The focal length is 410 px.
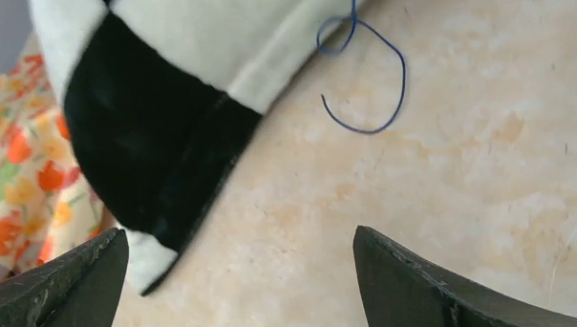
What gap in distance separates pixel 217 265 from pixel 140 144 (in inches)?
4.55

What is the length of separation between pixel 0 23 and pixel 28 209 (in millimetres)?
417

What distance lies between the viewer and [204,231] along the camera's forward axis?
0.35 metres

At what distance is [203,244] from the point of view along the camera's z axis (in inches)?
13.66

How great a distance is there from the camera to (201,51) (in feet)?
0.92

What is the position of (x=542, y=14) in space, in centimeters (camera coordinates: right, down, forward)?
(16.6, -9.8, 29.0)

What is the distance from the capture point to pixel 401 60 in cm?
32.3

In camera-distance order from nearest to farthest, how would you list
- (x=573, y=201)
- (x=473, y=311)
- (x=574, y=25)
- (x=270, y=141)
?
(x=473, y=311) → (x=573, y=201) → (x=574, y=25) → (x=270, y=141)

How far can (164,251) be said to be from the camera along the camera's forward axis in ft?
1.11

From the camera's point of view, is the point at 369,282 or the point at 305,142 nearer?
the point at 369,282

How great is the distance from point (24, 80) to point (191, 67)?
375mm

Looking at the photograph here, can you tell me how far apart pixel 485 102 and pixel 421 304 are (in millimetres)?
226

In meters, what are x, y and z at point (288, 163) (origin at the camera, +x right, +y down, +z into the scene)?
(-0.001, 0.000, 0.337)

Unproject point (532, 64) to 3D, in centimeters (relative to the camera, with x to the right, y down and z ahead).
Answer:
(15.6, -6.3, 28.1)

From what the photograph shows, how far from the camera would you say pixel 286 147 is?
13.51 inches

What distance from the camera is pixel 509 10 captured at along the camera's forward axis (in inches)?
11.80

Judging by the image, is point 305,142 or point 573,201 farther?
point 305,142

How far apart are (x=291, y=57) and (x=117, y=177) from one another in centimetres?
16.8

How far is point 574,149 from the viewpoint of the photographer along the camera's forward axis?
255 millimetres

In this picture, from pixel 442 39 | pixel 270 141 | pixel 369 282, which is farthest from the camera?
pixel 270 141

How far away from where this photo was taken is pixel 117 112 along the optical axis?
29.6cm

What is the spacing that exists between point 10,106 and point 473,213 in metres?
0.52

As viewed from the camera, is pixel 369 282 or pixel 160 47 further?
pixel 160 47
